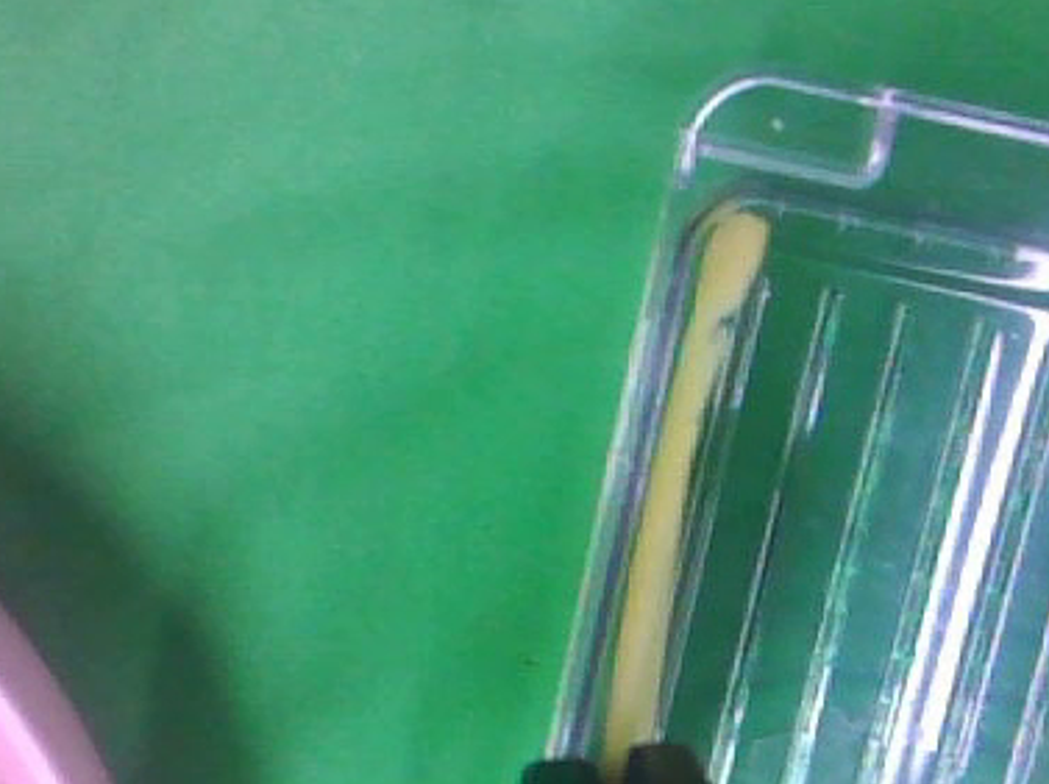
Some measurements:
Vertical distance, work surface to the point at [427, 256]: 0 mm
